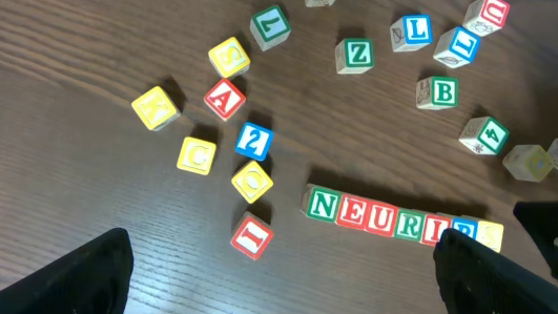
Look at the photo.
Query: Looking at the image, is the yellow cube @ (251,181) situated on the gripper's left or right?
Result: left
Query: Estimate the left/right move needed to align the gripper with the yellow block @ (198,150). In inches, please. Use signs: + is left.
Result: 3.0
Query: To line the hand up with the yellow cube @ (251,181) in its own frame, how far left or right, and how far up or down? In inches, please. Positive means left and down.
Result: (1.1, 4.4)
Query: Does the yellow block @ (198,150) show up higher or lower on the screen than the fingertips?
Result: higher
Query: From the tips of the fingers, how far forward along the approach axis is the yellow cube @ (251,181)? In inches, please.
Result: 7.7
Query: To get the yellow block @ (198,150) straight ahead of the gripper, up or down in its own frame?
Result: down
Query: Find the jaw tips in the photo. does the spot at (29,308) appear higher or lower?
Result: lower
